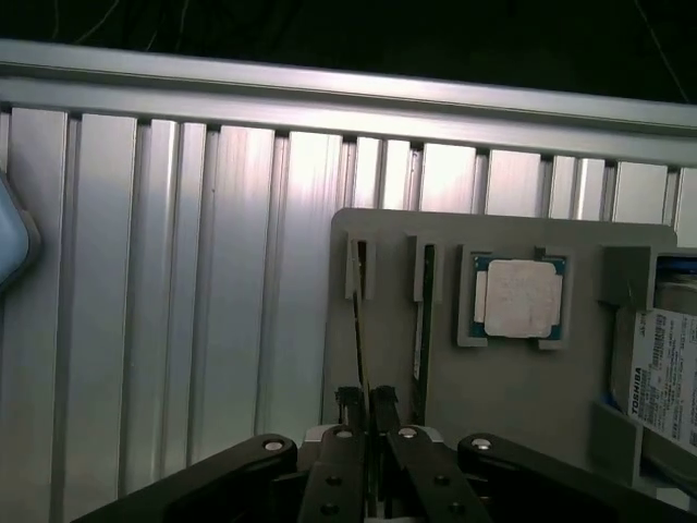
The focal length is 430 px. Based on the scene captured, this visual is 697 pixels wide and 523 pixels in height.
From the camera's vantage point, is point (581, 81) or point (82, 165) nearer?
point (82, 165)

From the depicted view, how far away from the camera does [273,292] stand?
0.835 feet

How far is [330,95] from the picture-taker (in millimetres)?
250

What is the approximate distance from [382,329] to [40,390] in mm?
205

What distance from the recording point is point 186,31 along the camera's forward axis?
1046mm

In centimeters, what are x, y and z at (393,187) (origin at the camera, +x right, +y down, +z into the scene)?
(2.7, -4.7, 25.5)

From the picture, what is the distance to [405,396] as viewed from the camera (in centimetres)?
25.0

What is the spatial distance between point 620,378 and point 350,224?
0.18 m

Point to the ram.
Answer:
(361, 328)

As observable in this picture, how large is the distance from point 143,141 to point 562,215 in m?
0.25

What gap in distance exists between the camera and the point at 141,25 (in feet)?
3.47

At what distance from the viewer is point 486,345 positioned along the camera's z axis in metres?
0.24

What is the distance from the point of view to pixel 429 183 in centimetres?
25.5

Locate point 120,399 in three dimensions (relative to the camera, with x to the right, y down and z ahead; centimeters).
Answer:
(-13.5, 7.9, 25.3)

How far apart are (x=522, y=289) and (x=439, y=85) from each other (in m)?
0.13

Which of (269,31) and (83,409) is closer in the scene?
(83,409)

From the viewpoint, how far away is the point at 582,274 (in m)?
0.25
